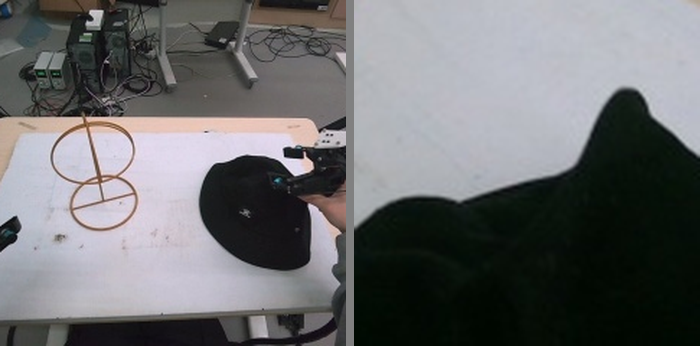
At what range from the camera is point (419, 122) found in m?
0.355

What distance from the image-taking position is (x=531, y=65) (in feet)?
1.275

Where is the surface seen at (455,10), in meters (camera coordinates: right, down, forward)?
(-0.047, -0.107, 0.426)

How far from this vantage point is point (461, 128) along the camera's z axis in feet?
1.160

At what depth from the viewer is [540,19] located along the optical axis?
42.0 cm

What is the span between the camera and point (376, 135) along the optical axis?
13.75 inches

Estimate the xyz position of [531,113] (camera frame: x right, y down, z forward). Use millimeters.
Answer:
(2, -33, 361)

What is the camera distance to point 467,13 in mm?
425

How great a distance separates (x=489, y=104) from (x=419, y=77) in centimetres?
4.8

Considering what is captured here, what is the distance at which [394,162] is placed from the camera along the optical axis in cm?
33.6

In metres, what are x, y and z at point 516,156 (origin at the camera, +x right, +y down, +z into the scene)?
(-0.006, -0.009, 0.340)

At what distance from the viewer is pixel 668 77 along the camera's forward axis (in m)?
0.382

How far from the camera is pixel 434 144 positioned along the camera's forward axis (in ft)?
1.133
